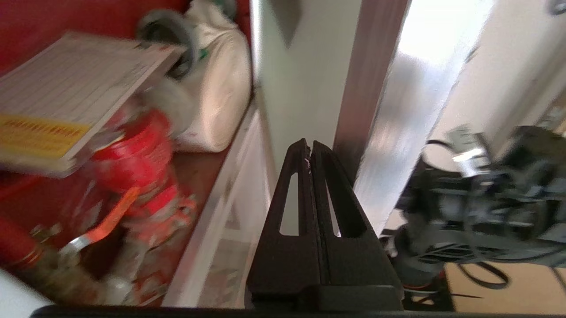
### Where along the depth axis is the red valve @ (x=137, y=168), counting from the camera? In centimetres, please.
around 34.8 cm

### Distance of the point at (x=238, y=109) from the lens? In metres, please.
around 0.683 m

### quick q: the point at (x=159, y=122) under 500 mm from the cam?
yep

